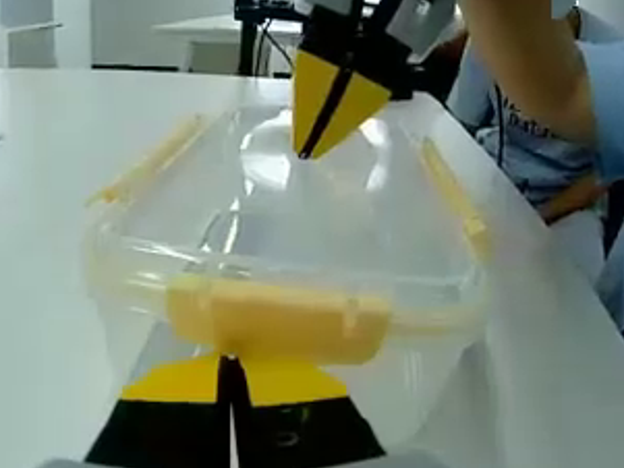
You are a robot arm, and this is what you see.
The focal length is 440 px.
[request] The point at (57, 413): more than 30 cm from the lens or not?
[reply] no
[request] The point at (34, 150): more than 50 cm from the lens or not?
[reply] no
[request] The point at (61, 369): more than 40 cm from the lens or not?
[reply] no
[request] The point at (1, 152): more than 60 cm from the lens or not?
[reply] no
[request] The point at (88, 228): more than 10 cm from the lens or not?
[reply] yes
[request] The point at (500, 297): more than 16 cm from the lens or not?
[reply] yes
